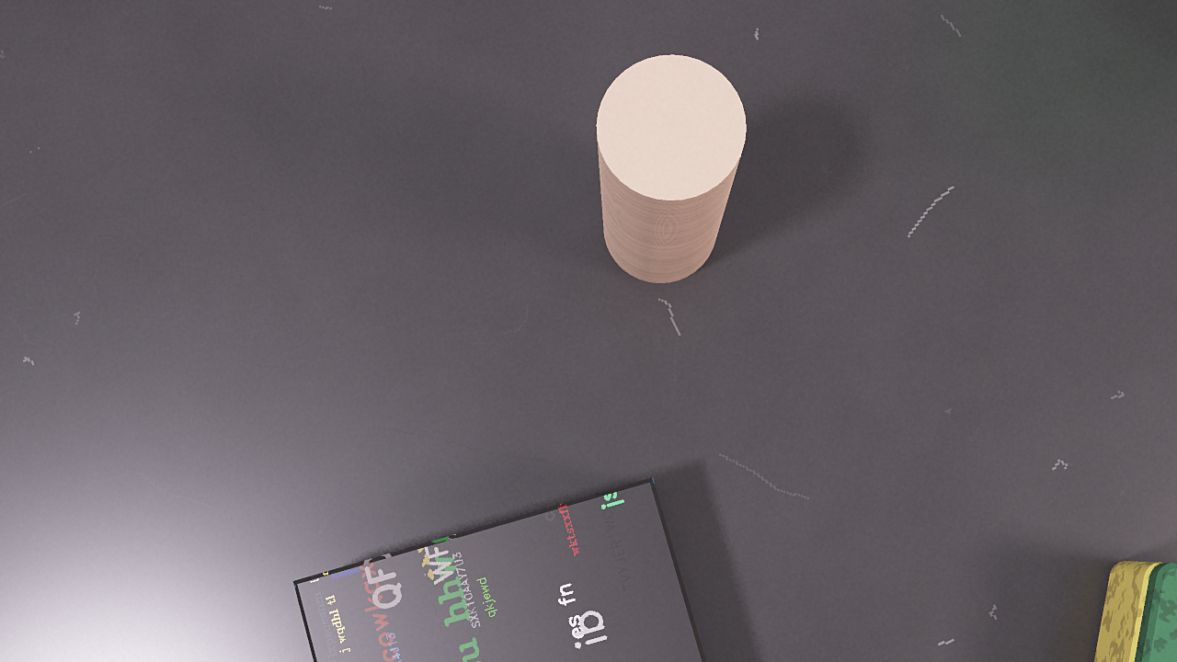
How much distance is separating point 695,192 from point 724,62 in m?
0.093

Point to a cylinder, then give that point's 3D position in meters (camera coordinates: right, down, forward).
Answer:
(667, 164), at (0.012, -0.026, 0.249)

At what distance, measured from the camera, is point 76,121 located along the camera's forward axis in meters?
0.335

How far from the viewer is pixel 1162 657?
0.935ft

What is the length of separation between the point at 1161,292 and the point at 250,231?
19.0 centimetres

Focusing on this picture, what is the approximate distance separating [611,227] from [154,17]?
116 millimetres

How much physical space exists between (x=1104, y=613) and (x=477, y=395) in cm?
13.3

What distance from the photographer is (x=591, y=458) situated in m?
0.323

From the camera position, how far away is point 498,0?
33.7 cm

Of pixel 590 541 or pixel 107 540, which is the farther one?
pixel 107 540

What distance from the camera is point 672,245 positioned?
28.6 centimetres

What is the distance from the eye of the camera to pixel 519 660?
29.0 centimetres

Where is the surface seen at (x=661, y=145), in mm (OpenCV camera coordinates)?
(12, -29, 250)

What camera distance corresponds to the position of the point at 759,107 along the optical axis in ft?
1.090

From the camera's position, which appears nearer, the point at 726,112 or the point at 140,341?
the point at 726,112

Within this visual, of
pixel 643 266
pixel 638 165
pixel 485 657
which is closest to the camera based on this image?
pixel 638 165

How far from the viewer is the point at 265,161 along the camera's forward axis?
13.12 inches

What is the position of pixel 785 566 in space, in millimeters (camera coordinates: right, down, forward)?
(40, 48, 319)
